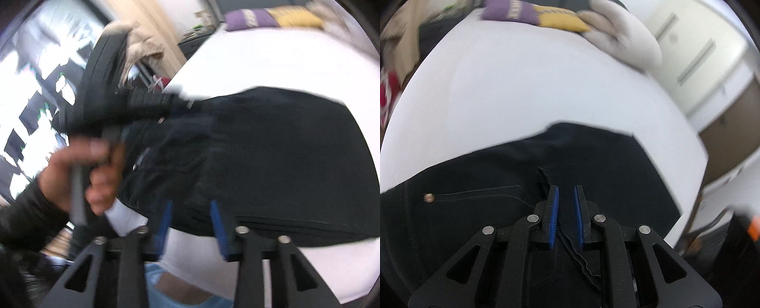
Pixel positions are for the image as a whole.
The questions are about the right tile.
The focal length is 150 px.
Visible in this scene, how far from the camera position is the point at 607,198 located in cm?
20.1

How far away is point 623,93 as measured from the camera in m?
0.493

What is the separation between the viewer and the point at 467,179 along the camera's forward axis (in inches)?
5.30

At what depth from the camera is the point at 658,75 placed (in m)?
2.214

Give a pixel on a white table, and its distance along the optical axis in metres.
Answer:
[522,90], 0.273 metres

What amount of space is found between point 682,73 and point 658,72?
0.515 meters

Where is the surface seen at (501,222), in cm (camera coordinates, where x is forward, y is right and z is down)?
(12.5, -6.4, 6.7)

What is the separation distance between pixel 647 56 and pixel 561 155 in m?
1.207

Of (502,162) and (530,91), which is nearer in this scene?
(502,162)

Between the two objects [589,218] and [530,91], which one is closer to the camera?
[589,218]

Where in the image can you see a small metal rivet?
(428,197)

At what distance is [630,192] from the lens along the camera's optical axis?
0.227 meters

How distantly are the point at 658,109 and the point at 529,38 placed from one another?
0.680 metres

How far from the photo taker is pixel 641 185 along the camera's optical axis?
0.247m

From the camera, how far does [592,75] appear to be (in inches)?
17.84

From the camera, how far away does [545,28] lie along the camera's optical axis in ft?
2.111

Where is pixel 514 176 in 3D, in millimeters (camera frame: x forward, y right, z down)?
(155, -58, 25)

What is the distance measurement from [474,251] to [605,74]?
24.94 inches
